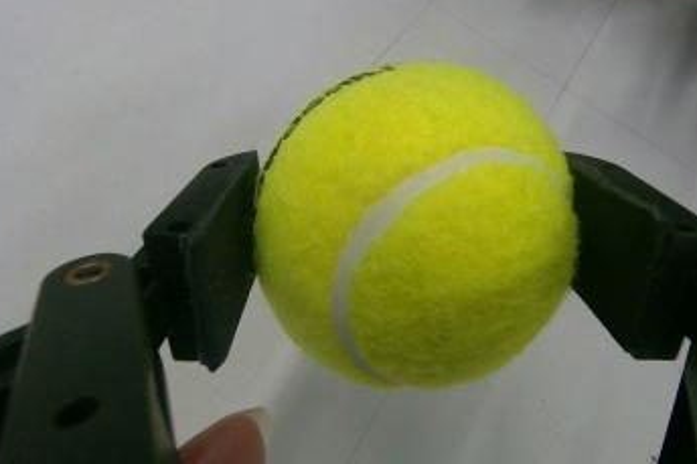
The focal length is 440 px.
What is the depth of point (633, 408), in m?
0.189
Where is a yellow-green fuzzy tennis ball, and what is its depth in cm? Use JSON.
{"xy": [416, 219], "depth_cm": 7.4}
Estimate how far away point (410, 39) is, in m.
0.245
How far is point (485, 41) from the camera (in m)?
0.257
